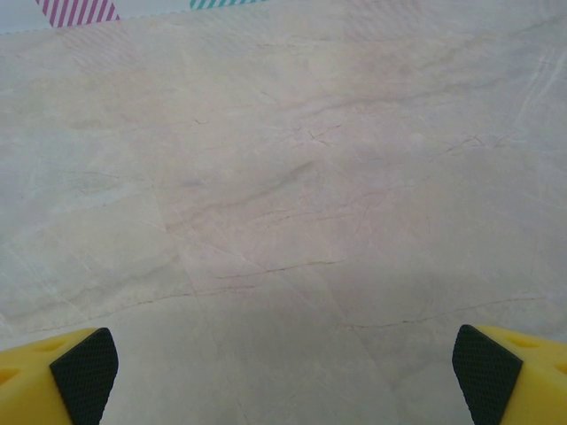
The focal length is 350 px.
(1) Is the spot at (135, 40) farther from the camera than the spot at (301, 374), or is it the other way around?
Solution: The spot at (135, 40).
(2) Is the spot at (524, 403) farther from the camera than the spot at (541, 228), or is it the other way around?
Solution: The spot at (541, 228).
(3) Is the spot at (244, 18) farther from the camera than the spot at (192, 142), or is it the other way around?
Solution: The spot at (244, 18).
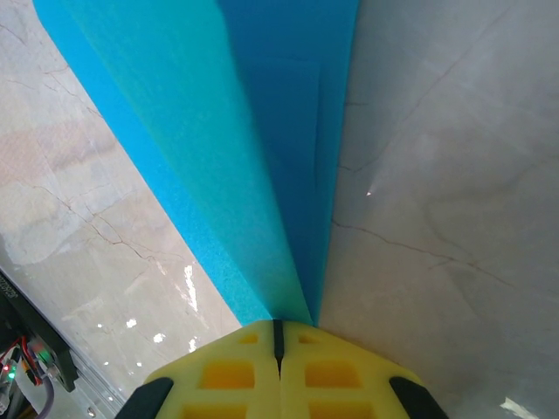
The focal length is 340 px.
(4) Is the spot at (49, 147) farther from the camera than the spot at (353, 158), or is it the other way around?
Solution: The spot at (49, 147).
(5) Is the spot at (162, 241) farther from the camera than the spot at (272, 344), or is it the other way around?
Solution: The spot at (162, 241).
(6) Is the spot at (77, 198) farther from the camera than the spot at (71, 275), or is it the other way around?
Solution: The spot at (71, 275).
